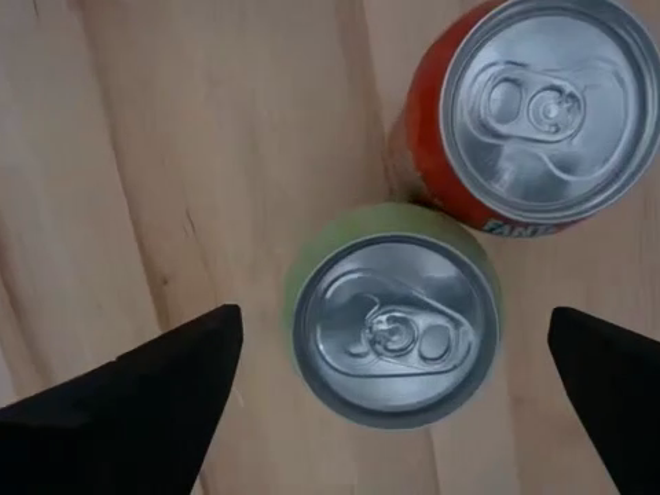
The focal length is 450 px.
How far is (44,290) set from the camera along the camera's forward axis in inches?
9.96

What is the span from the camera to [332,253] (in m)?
0.113

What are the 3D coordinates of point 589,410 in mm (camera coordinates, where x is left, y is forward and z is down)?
(-54, 88, 34)

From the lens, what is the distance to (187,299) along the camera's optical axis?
0.813ft

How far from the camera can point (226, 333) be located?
0.320ft

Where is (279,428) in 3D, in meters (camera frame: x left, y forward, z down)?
(0.028, 0.256, 0.104)

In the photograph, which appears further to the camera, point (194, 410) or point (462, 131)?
point (462, 131)

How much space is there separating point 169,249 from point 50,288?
0.233ft

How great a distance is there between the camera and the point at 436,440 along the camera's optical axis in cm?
25.0

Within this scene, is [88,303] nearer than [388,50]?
No

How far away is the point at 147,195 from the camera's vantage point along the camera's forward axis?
0.241 m

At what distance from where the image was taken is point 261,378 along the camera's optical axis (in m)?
0.252

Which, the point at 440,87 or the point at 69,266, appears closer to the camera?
the point at 440,87

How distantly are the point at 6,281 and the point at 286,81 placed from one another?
0.616 feet

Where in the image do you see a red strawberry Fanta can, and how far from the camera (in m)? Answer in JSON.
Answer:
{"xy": [538, 112], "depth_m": 0.104}

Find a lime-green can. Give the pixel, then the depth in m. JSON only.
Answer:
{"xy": [391, 330], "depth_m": 0.114}

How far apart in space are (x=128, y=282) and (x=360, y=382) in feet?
0.583

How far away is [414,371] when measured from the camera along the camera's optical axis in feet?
0.376

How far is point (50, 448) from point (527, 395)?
0.246m
